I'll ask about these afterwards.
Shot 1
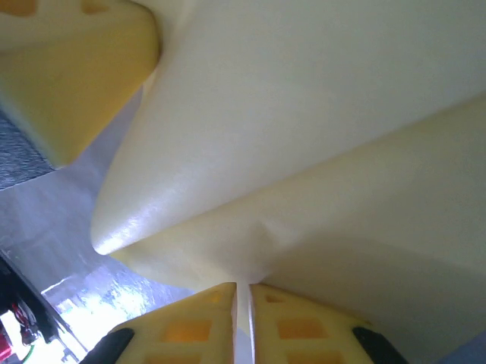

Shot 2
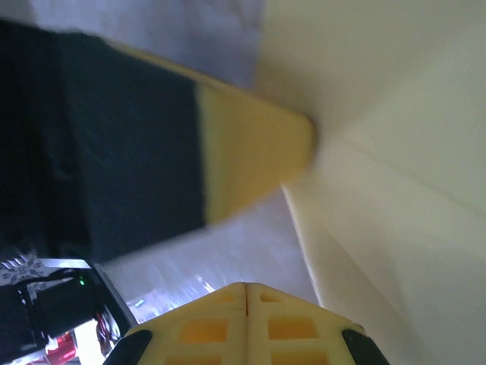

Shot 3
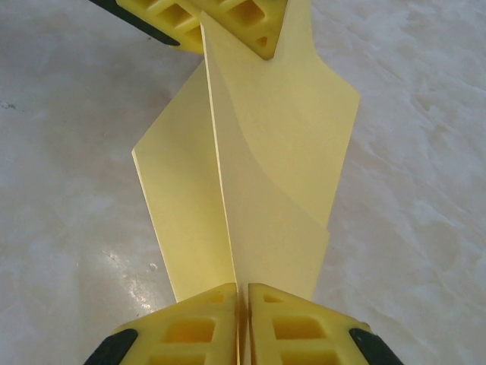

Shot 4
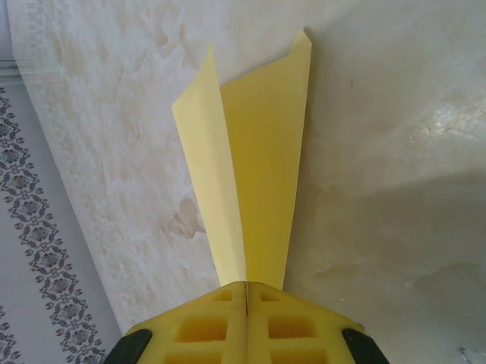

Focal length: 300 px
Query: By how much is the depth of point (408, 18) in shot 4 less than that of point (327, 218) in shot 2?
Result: 2.4 centimeters
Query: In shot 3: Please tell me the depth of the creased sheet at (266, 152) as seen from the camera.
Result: 12.5 centimeters
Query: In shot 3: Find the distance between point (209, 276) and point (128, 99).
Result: 10.0 centimeters
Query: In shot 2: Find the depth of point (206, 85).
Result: 6.5 centimeters
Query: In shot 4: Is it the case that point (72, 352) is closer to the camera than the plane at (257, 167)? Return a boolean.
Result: False
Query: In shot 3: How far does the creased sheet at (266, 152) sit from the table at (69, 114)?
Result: 9.8 centimeters
